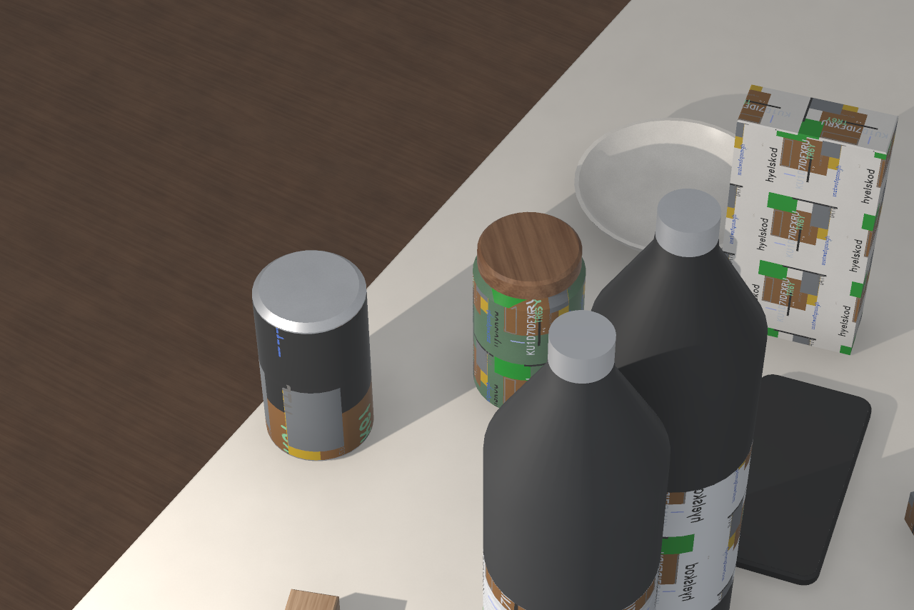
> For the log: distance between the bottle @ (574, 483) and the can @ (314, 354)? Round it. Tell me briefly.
Somewhere around 0.3 meters.
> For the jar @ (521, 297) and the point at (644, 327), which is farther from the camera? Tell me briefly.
Farther: the jar @ (521, 297)
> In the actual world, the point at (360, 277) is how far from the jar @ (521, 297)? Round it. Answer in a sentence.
I get 0.1 meters.
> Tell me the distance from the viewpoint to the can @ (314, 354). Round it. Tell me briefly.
Close to 1.2 meters.
